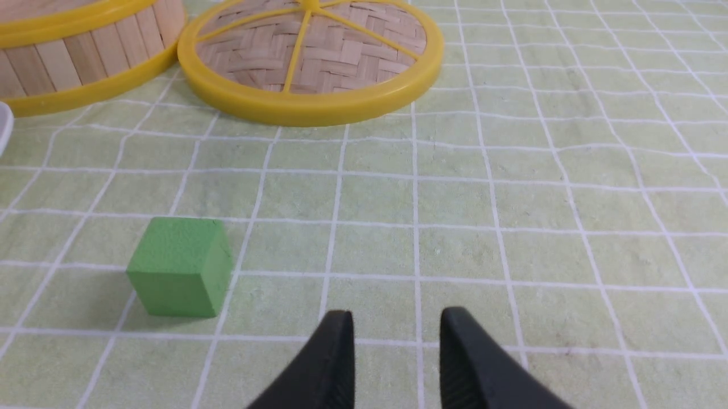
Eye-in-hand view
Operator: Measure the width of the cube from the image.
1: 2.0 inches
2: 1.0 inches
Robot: 1
